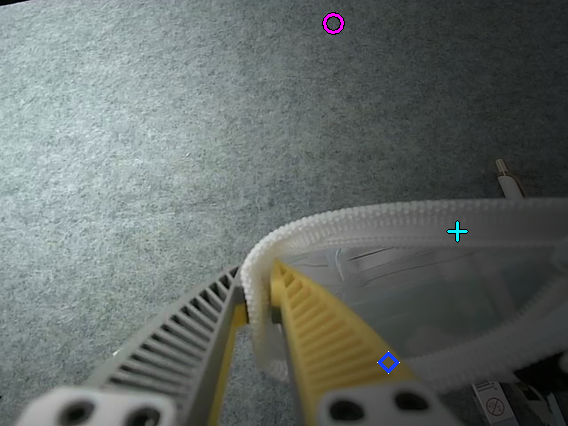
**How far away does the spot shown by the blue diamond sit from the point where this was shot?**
3.3 in

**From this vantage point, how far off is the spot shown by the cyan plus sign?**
4.6 in

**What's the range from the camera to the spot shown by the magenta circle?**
11.8 in

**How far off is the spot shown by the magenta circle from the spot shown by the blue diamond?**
10.9 in

